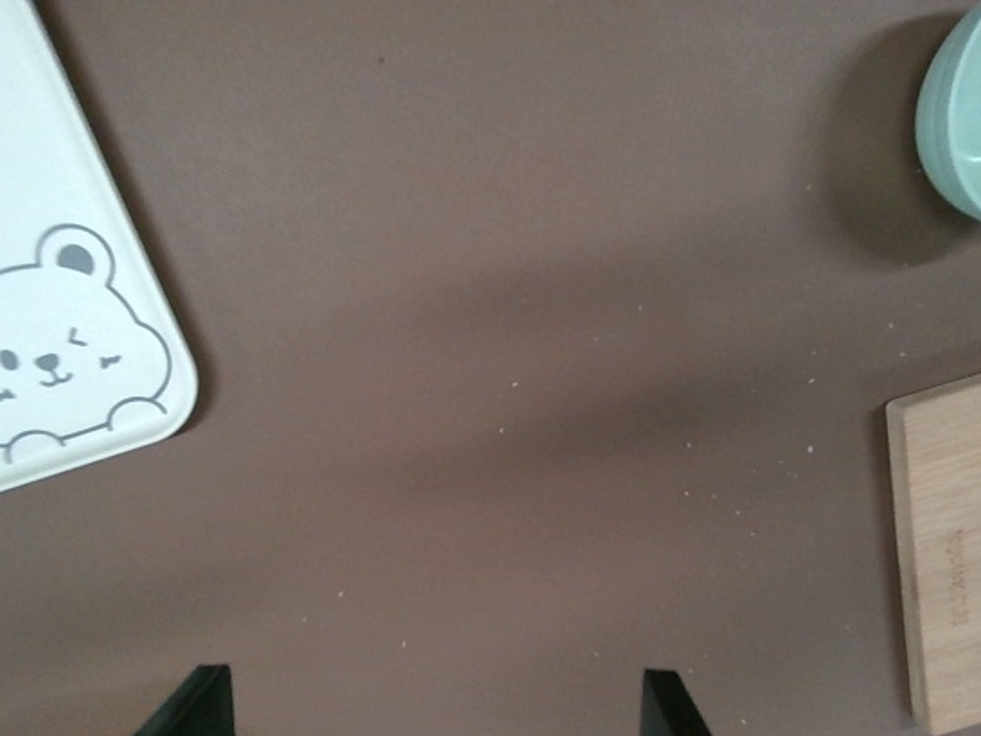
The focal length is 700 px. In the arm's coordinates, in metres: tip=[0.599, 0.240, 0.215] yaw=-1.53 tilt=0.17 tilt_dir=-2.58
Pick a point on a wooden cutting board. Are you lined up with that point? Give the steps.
Wooden cutting board: pixel (974, 444)
Spot straight below the gripper: (430, 436)
Gap right in the picture: about 0.310 m
Gap up in the picture: about -0.011 m
Picture right, in the arm's axes = (cos(yaw), sin(yaw)) = (cos(-1.53), sin(-1.53)) = (0.041, -0.999)
Picture up, in the arm's axes = (-sin(yaw), cos(yaw)) = (0.999, 0.041)
Move = gap right * picture right + gap up * picture up = 0.310 * (0.041, -0.999) + (-0.011) * (0.999, 0.041) = (0.002, -0.310) m
Target = tip + move = (0.599, 0.240) + (0.002, -0.310) = (0.601, -0.070) m
Distance to move = sqrt(0.002^2 + (-0.310)^2) = 0.310 m
Lined up (within 0.02 m)? 0.310 >= 0.02, so no
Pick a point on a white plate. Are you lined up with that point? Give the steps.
White plate: pixel (51, 367)
Spot straight below the gripper: (430, 436)
Gap right in the picture: about -0.189 m
Gap up in the picture: about 0.045 m
Picture right, in the arm's axes = (cos(yaw), sin(yaw)) = (cos(-1.53), sin(-1.53)) = (0.041, -0.999)
Picture up, in the arm's axes = (-sin(yaw), cos(yaw)) = (0.999, 0.041)
Move = gap right * picture right + gap up * picture up = -0.189 * (0.041, -0.999) + 0.045 * (0.999, 0.041) = (0.037, 0.191) m
Target = tip + move = (0.599, 0.240) + (0.037, 0.191) = (0.636, 0.431) m
Distance to move = sqrt(0.037^2 + 0.191^2) = 0.195 m
Lined up (within 0.02 m)? 0.195 >= 0.02, so no
